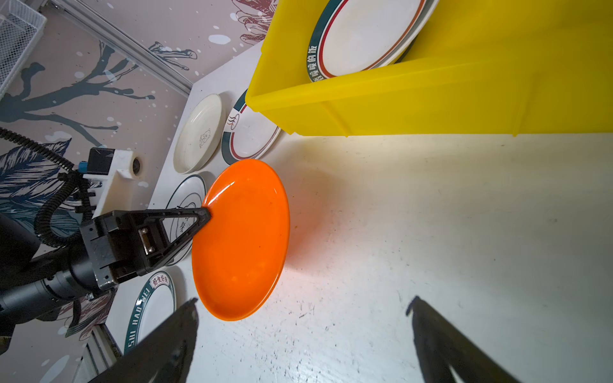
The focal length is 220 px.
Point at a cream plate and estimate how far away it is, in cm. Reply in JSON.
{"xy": [203, 128], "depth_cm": 55.8}
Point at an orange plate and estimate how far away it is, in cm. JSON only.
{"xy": [239, 250], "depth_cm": 23.5}
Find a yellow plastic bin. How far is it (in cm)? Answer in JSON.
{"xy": [505, 67], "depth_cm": 11.3}
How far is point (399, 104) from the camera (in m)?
0.177
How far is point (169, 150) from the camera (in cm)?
67.4
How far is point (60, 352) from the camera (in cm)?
55.0
